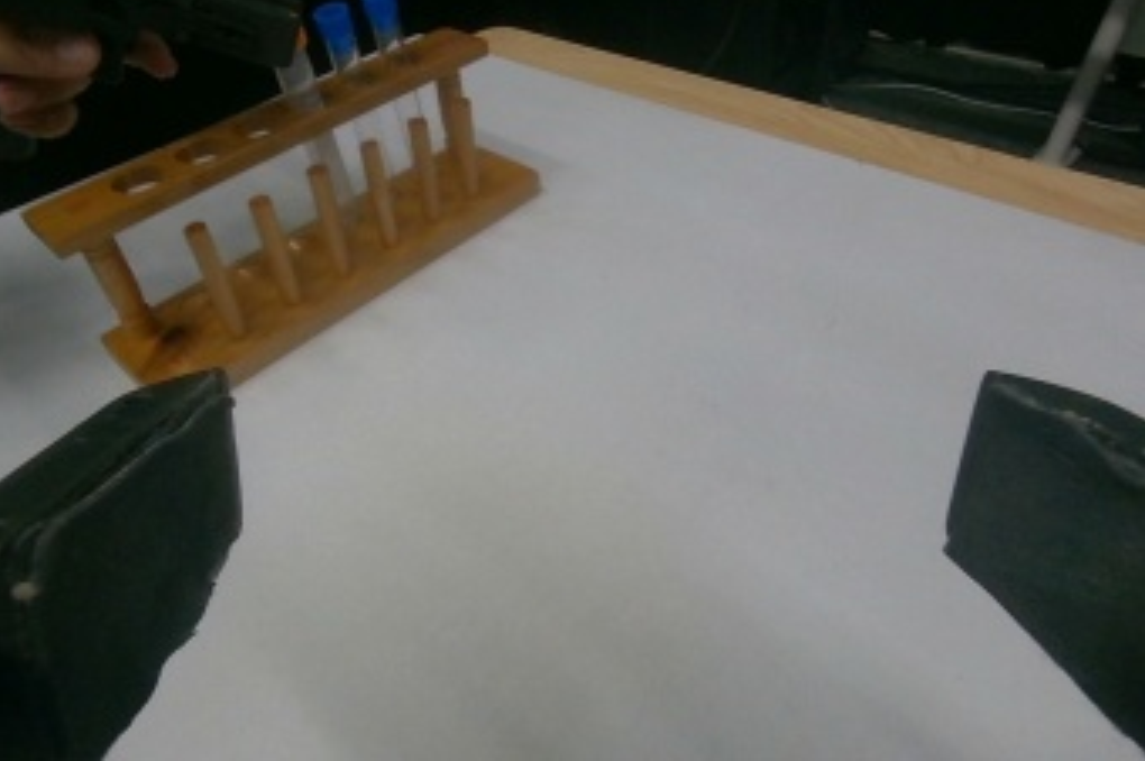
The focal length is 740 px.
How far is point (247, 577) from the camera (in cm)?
26.1
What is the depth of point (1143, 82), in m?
1.67
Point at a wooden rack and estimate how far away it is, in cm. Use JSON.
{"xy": [257, 304], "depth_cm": 35.5}
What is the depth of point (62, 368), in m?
0.35
